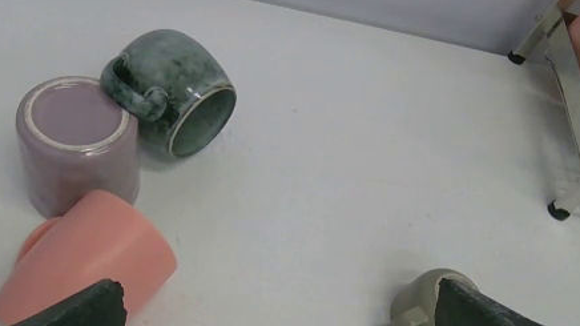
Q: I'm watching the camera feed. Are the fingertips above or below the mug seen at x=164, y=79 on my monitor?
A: below
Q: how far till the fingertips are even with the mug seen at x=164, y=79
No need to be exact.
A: roughly 26 cm
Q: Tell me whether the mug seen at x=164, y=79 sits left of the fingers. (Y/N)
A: Y
